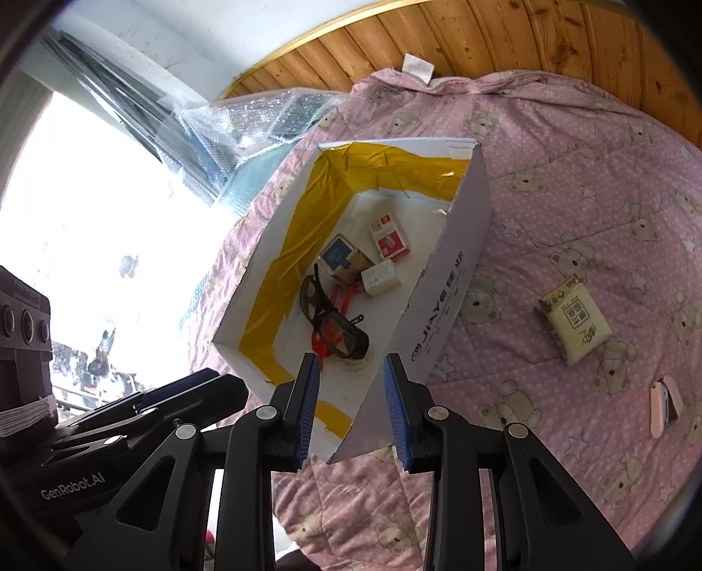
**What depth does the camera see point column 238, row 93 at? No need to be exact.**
Depth: 73 cm.

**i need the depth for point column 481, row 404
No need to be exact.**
It's roughly 23 cm from the lens.

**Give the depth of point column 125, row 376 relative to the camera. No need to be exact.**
245 cm.

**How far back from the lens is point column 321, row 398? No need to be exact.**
I'd say 33 cm.

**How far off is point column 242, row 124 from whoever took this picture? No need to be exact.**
It's roughly 70 cm from the lens.

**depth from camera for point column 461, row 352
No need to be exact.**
About 27 cm from the camera.

